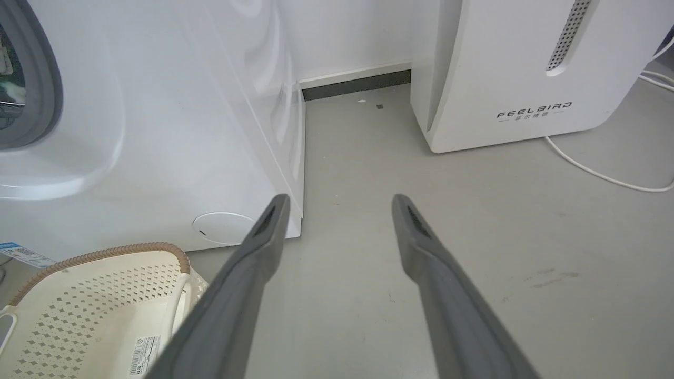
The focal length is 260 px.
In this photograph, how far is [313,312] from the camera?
434 mm

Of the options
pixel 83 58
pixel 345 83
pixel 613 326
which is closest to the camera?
pixel 83 58

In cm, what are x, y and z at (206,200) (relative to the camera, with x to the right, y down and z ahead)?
(-19.5, 2.0, 39.0)

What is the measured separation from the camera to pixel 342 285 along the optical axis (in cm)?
45.6

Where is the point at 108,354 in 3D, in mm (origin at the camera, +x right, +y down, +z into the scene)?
(-395, 292, 430)

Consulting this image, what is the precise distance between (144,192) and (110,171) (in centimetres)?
4.9

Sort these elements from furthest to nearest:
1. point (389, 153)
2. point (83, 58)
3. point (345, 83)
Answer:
point (345, 83) → point (389, 153) → point (83, 58)

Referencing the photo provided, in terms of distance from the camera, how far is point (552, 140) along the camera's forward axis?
585 millimetres

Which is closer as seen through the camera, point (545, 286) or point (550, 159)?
point (545, 286)

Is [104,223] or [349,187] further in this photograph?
[349,187]

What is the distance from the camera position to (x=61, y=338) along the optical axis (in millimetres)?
399

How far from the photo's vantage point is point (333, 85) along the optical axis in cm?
83.9

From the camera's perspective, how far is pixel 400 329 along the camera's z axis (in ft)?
1.31

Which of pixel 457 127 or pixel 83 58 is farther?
pixel 457 127

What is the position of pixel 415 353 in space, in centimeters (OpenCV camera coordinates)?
(11.8, 24.4, 37.6)

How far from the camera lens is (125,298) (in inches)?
18.32

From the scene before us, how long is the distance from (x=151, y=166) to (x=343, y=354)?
0.38m

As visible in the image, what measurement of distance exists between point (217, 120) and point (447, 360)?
29.7 cm

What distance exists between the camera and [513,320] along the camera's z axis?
38.2 centimetres

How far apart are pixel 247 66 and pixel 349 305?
392 mm

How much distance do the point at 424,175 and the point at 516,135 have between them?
22.1 centimetres

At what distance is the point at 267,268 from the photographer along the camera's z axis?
0.285ft
